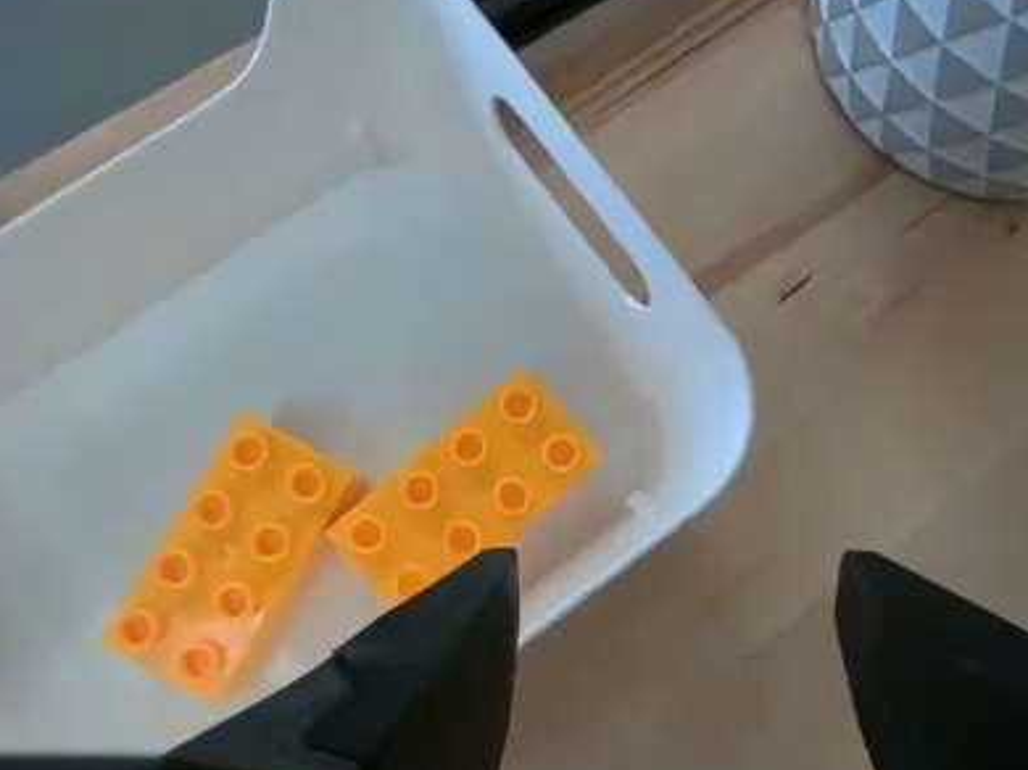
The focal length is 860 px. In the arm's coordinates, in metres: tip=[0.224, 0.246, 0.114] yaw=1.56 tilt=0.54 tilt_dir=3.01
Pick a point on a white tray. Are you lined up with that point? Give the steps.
White tray: pixel (320, 262)
Spot straight below the gripper: (620, 602)
Error right in the image ≈ -0.085 m
Error up in the image ≈ 0.093 m
Image right, in the arm's axes = (cos(yaw), sin(yaw)) = (cos(1.56), sin(1.56)) = (0.011, 1.000)
Image up, in the arm's axes = (-sin(yaw), cos(yaw)) = (-1.000, 0.011)
Move = error right * image right + error up * image up = -0.085 * (0.011, 1.000) + 0.093 * (-1.000, 0.011) = (-0.094, -0.084) m
New position = tip + move = (0.224, 0.246) + (-0.094, -0.084) = (0.130, 0.162) m
Distance to move = sqrt((-0.094)^2 + (-0.084)^2) = 0.126 m
Lined up (within 0.02 m)? 0.126 >= 0.02, so no
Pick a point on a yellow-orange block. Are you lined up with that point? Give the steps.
Yellow-orange block: pixel (201, 618)
Spot straight below the gripper: (620, 602)
Error right in the image ≈ -0.102 m
Error up in the image ≈ -0.004 m
Image right, in the arm's axes = (cos(yaw), sin(yaw)) = (cos(1.56), sin(1.56)) = (0.011, 1.000)
Image up, in the arm's axes = (-sin(yaw), cos(yaw)) = (-1.000, 0.011)
Move = error right * image right + error up * image up = -0.102 * (0.011, 1.000) + (-0.004) * (-1.000, 0.011) = (0.003, -0.102) m
New position = tip + move = (0.224, 0.246) + (0.003, -0.102) = (0.227, 0.144) m
Distance to move = sqrt(0.003^2 + (-0.102)^2) = 0.102 m
Lined up (within 0.02 m)? 0.102 >= 0.02, so no
